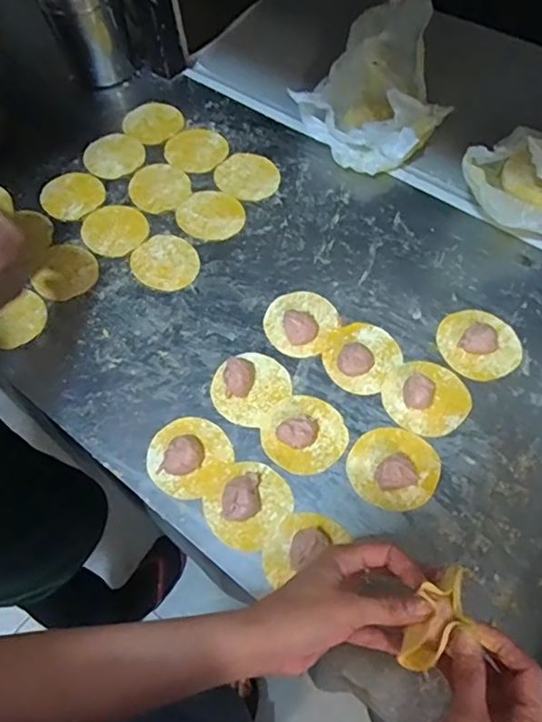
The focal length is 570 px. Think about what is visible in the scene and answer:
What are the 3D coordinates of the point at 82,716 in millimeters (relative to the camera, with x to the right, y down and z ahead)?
(-107, 202, 321)

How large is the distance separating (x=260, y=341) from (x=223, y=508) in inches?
7.24

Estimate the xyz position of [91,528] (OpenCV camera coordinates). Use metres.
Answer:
(-0.244, 0.229, 0.774)

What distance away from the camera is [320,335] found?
602 millimetres

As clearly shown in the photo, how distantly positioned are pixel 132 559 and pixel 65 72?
0.96 meters

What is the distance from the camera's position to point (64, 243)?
68.7cm

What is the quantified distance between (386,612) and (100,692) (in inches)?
7.18

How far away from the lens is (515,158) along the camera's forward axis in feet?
2.08

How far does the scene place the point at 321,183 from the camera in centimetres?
70.5

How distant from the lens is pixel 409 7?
2.294 feet

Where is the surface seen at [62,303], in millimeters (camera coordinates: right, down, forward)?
(-239, -66, 650)

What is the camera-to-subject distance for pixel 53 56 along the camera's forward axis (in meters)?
0.75

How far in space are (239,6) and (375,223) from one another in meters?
0.45

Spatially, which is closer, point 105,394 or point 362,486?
point 362,486

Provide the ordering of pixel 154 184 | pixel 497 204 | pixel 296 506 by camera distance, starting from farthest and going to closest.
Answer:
pixel 154 184 → pixel 497 204 → pixel 296 506

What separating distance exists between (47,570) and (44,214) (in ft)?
1.51

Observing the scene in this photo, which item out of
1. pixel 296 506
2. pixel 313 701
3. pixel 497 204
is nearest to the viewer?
pixel 296 506

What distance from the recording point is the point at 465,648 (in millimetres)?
355

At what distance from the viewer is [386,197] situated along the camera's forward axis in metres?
0.69

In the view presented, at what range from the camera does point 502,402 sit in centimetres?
55.2

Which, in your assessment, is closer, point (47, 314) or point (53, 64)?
point (47, 314)

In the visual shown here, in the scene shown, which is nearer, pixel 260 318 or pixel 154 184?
pixel 260 318

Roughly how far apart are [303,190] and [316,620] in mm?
507
